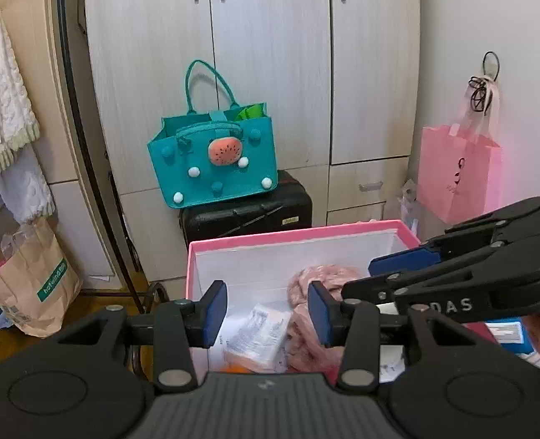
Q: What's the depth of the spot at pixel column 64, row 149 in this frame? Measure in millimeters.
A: The spot at pixel column 64, row 149 sits about 877 mm away.
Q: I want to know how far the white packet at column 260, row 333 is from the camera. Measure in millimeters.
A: The camera is 273 mm from the white packet at column 260, row 333.
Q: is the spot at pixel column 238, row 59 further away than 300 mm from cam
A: yes
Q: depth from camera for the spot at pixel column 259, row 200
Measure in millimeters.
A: 811 mm, roughly.
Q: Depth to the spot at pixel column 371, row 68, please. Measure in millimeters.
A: Approximately 880 mm.
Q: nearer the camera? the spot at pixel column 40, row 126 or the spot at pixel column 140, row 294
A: The spot at pixel column 40, row 126.
